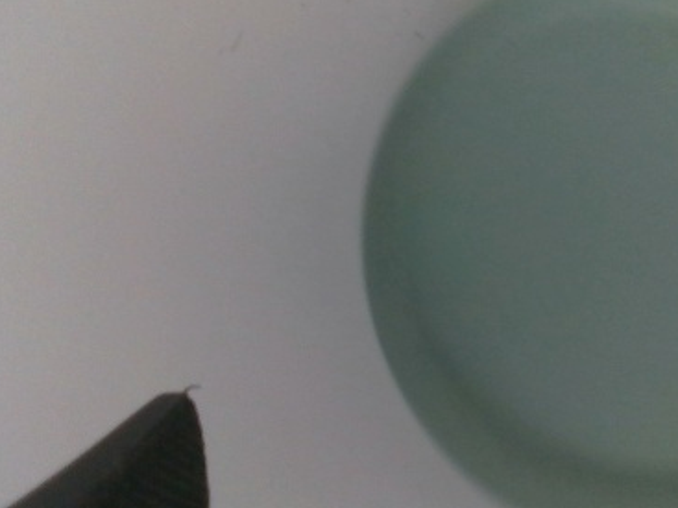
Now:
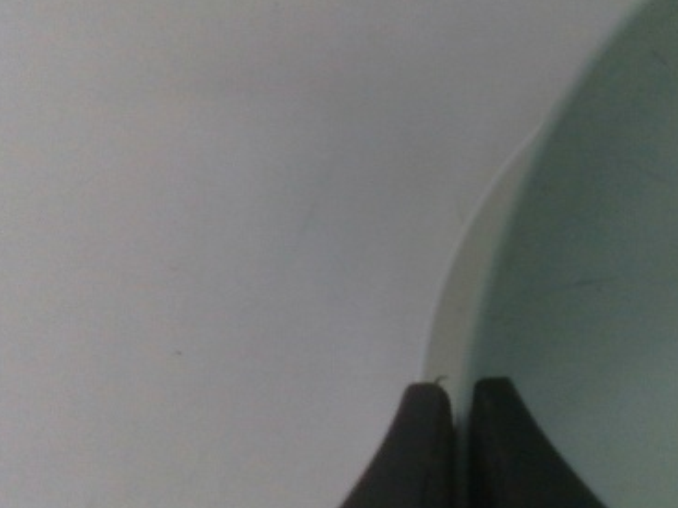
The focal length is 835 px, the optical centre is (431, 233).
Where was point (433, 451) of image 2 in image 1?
on the gripper
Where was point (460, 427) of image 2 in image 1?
on the gripper
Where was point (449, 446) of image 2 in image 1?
on the gripper
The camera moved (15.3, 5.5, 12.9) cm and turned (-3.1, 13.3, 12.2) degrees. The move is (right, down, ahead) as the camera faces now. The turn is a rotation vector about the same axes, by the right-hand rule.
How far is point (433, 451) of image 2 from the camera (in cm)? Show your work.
Same point in image 1: it moves with the camera, so can't triangulate
Depth ≈ 9.5 cm
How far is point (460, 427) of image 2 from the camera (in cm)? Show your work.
Same point in image 1: it moves with the camera, so can't triangulate
Depth ≈ 11.3 cm
